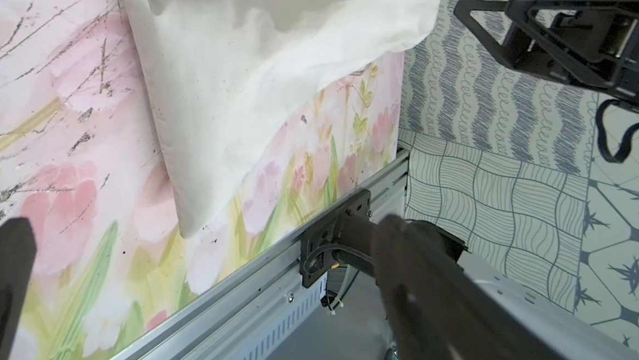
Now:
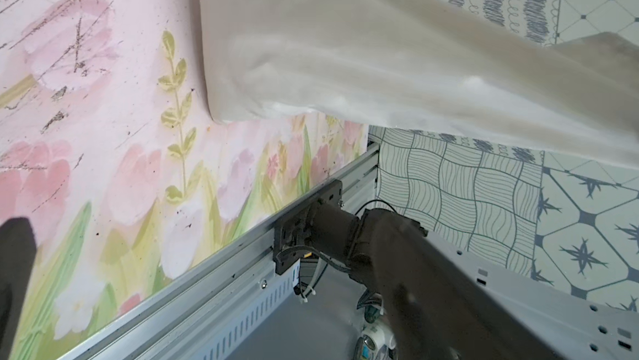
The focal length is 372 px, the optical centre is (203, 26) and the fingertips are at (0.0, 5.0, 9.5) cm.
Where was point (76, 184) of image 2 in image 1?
[102, 204]
